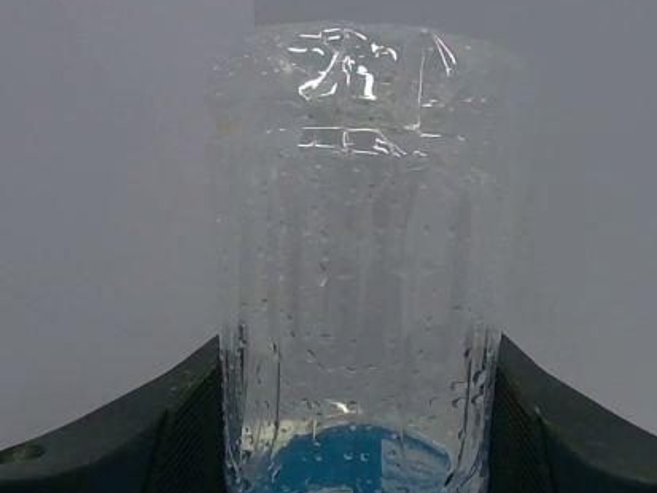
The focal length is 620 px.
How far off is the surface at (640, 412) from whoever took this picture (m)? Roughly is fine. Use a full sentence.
From the lens, the surface at (640, 412) is about 0.31 m away.

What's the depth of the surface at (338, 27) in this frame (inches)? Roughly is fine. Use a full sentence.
In camera coordinates, the surface at (338, 27) has a depth of 14 in.

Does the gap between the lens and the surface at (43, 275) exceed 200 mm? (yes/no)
yes

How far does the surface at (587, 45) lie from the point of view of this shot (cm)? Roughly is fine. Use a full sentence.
Seen from the camera, the surface at (587, 45) lies at a depth of 29 cm.

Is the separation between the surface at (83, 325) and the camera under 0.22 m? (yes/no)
no

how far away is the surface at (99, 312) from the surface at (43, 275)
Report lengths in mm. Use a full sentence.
Going straight from the surface at (43, 275) to the surface at (99, 312) covers 47 mm.

